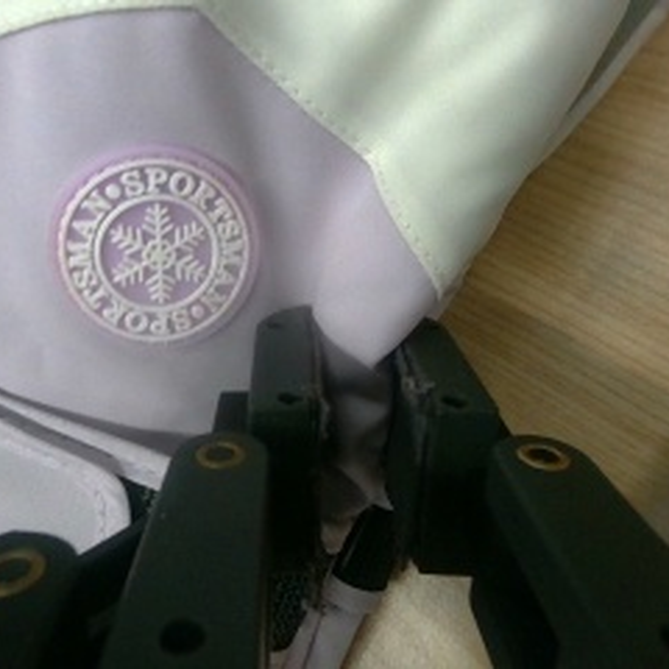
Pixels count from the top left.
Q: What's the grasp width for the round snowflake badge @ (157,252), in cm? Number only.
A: 2.8
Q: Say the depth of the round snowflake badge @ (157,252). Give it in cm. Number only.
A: 8.9
